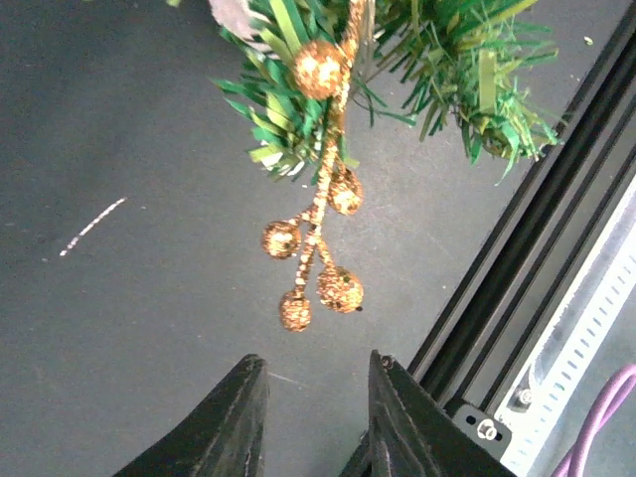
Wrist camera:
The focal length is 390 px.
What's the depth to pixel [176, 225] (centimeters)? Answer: 21.0 cm
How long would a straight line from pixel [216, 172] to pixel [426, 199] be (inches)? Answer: 5.5 in
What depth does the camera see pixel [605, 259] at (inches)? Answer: 13.2 in
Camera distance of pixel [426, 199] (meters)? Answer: 0.264 m
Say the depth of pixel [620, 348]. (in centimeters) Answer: 35.8 cm
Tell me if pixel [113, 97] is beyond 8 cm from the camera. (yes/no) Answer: yes
